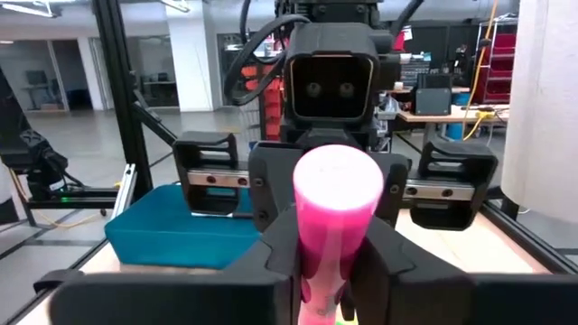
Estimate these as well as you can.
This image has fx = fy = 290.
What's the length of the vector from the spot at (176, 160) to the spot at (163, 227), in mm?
438 millimetres

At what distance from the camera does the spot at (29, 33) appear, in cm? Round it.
444 centimetres

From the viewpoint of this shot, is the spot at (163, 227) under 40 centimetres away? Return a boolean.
false

